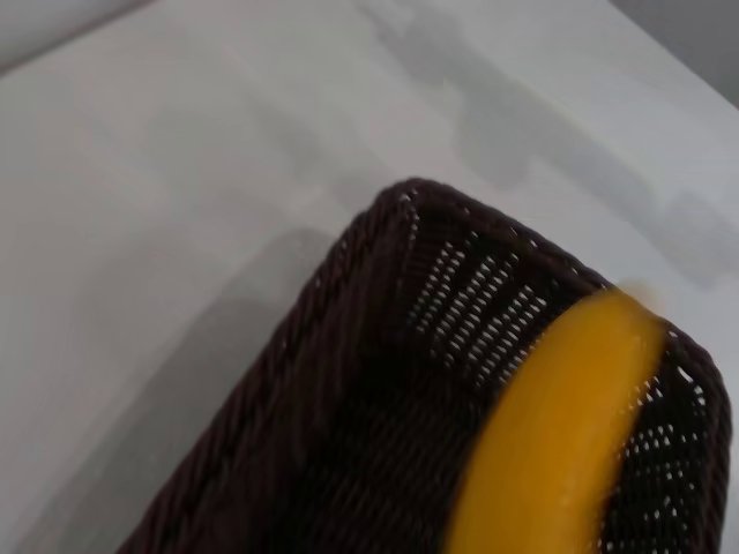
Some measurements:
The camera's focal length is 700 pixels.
Which is more close to camera, pixel (x=201, y=107) or pixel (x=419, y=509)?
Answer:
pixel (x=419, y=509)
Give me the range from the camera to pixel (x=83, y=203). (Unit: meters) Digits only.
Answer:
0.404
Report the depth value at pixel (x=136, y=112). (Unit: meters) Digits only.
Answer:
0.442
